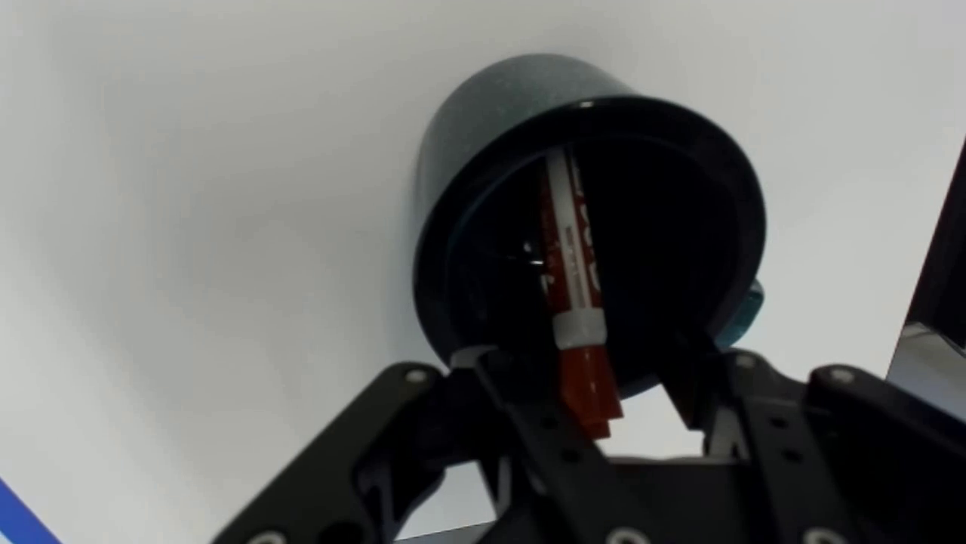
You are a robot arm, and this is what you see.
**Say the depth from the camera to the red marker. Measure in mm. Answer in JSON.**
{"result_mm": 174}

